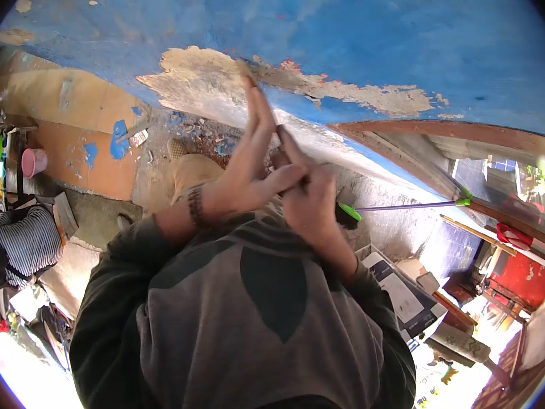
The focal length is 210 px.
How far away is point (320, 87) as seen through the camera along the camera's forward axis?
0.221 metres

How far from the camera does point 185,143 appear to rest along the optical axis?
1066mm

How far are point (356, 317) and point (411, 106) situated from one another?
23.9 centimetres

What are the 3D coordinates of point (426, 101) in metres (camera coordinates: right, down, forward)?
(0.143, -0.093, 0.138)

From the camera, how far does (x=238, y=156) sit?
23.9 centimetres

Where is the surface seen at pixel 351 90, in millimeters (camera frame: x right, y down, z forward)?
(88, -126, 196)

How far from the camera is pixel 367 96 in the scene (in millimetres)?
194

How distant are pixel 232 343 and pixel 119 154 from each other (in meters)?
1.325

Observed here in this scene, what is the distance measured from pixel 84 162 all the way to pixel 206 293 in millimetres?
1455

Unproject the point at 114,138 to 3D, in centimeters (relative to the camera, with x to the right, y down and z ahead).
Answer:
(-97.2, -39.1, 97.0)

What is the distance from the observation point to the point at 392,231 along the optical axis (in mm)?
1635

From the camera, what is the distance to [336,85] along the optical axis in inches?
7.88

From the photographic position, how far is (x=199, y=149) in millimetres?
1097

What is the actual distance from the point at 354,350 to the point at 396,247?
76.51 inches

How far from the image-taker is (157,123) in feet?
3.280

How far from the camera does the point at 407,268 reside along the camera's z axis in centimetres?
183.4
